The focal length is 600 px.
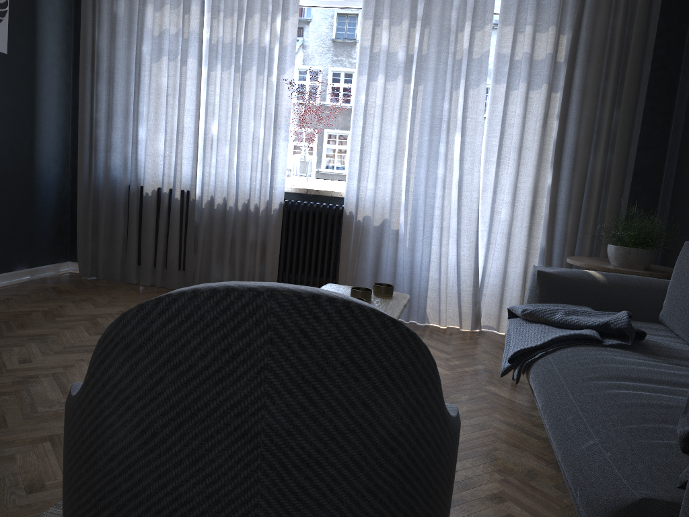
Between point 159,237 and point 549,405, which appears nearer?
point 549,405

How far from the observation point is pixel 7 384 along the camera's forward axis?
7.83ft

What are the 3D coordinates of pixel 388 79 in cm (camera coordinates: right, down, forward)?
(29, -124, 392)

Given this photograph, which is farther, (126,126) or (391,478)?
(126,126)

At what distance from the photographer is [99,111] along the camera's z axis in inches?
174

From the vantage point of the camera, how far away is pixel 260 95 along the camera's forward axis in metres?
4.09

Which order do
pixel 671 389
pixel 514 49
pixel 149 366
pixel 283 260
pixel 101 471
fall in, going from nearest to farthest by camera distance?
pixel 149 366 < pixel 101 471 < pixel 671 389 < pixel 514 49 < pixel 283 260

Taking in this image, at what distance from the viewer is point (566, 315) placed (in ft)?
7.88

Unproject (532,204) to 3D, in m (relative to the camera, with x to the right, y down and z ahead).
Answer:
(1.23, -0.42, 3.89)

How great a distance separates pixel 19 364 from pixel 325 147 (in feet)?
8.64

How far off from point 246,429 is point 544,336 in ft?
6.10

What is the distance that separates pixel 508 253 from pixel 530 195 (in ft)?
1.32

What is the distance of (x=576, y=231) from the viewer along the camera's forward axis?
3.82m

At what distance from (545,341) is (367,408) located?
1.69 metres

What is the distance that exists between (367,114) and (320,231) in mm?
856

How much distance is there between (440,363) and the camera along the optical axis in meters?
3.20

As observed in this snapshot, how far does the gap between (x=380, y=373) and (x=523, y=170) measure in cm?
342

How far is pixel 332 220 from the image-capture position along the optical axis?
4.22 m

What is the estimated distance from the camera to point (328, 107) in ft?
14.6

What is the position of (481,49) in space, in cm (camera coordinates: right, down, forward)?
(87, -139, 380)

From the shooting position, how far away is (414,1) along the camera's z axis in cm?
383

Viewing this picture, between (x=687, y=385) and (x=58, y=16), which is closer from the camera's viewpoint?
(x=687, y=385)

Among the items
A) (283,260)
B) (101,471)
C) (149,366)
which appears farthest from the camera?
(283,260)
